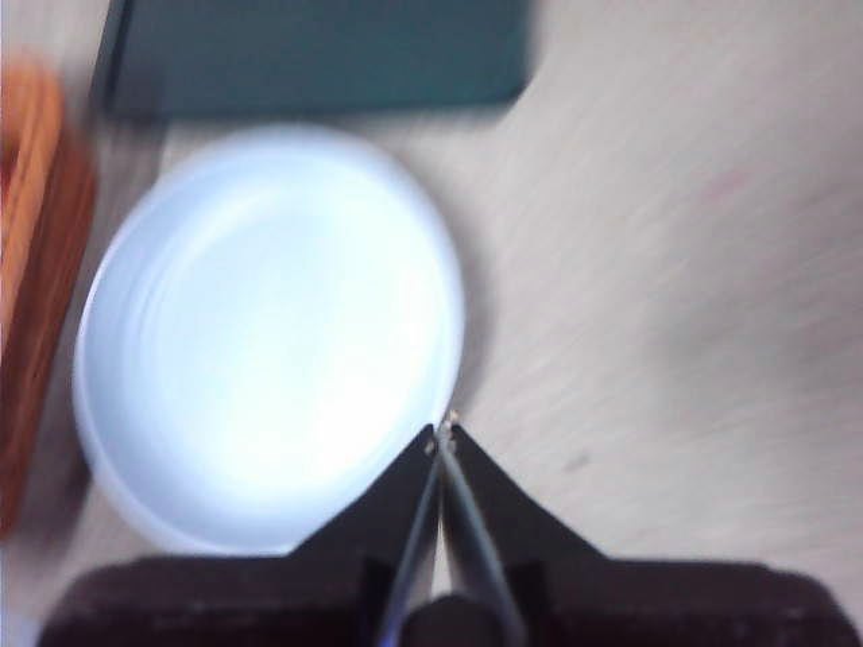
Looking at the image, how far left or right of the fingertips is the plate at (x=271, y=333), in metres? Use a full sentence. To be in line with the plate at (x=271, y=333), the fingertips should slide 0.085 meters left.
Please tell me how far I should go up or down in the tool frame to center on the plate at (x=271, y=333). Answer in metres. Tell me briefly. Move 0.043 meters down.
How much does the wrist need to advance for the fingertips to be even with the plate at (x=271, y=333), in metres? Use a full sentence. In the pointing direction, the distance still to close between the jaws and the plate at (x=271, y=333) is 0.176 meters.
